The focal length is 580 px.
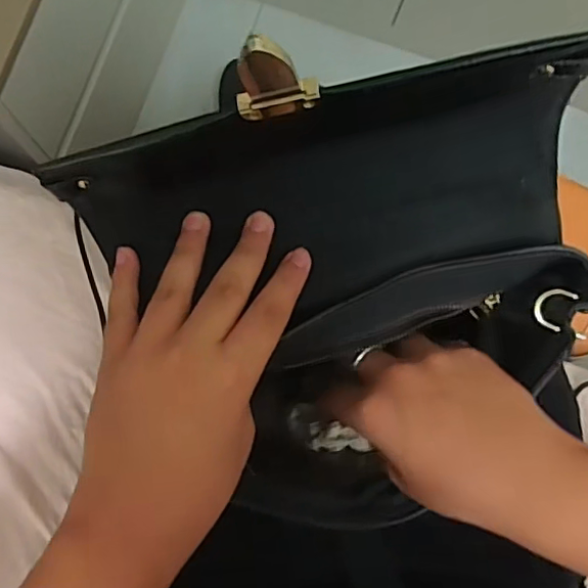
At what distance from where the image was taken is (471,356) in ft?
1.05

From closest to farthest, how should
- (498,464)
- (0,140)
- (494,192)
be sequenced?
(498,464), (494,192), (0,140)

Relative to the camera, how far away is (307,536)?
15.43 inches

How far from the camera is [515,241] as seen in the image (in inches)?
12.73

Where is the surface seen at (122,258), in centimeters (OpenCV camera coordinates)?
(-9.3, -1.8, 30.2)

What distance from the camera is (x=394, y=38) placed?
43.72 inches

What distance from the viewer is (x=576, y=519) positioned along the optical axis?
0.26 metres

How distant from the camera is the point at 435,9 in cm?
102.4

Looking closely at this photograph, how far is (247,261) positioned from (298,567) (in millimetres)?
225

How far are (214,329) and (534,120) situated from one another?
0.18 meters

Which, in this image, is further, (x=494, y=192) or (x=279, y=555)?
(x=279, y=555)

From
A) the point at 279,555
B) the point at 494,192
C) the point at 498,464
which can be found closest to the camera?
the point at 498,464

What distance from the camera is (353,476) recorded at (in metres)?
0.38

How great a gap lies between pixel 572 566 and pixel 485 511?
0.04 m

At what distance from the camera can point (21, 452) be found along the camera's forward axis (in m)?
0.49

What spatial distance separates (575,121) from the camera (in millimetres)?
1094

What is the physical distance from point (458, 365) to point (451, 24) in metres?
0.89

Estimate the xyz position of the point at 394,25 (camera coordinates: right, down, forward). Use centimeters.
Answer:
(17.4, -48.0, 108.6)

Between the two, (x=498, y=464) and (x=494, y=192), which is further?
(x=494, y=192)

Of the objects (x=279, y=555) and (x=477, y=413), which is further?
(x=279, y=555)

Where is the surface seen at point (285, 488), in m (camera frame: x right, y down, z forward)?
(-0.006, 0.120, 0.347)

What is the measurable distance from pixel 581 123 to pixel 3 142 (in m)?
0.96

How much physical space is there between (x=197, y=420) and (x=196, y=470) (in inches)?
0.86
